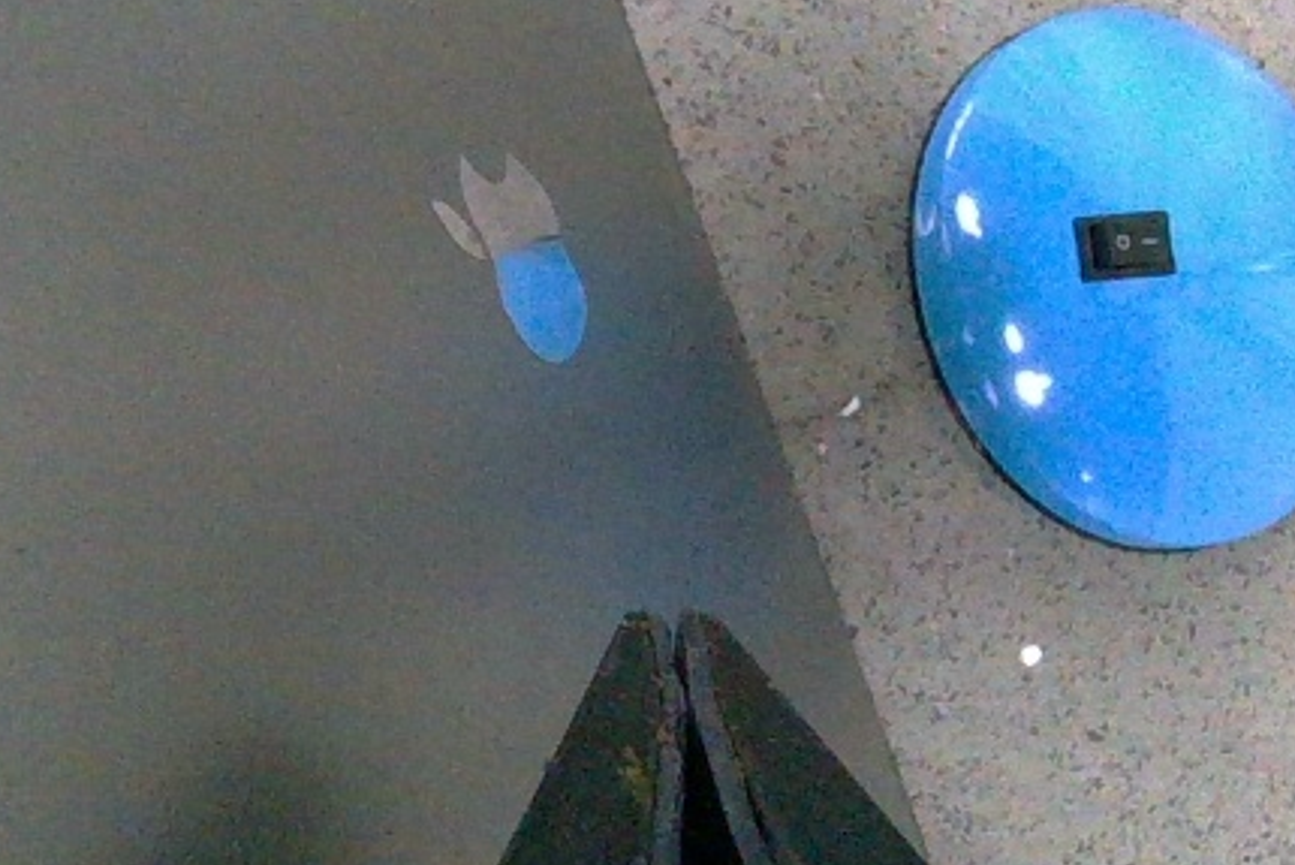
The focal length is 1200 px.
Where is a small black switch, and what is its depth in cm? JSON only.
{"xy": [1127, 245], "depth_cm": 27.1}
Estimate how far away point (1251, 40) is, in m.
0.346
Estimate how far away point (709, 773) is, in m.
0.083
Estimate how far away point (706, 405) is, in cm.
25.1
